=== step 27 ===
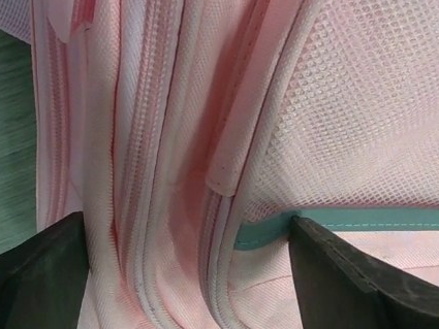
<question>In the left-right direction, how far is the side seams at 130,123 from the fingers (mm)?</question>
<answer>Left by 14mm</answer>
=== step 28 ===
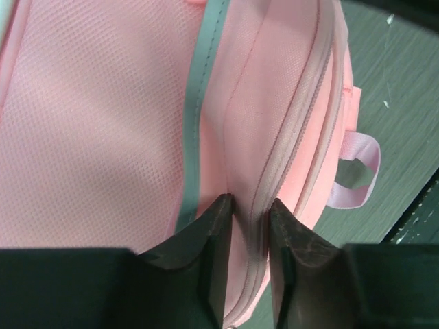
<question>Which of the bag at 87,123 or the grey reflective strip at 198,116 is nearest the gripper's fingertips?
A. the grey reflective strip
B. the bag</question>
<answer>A</answer>
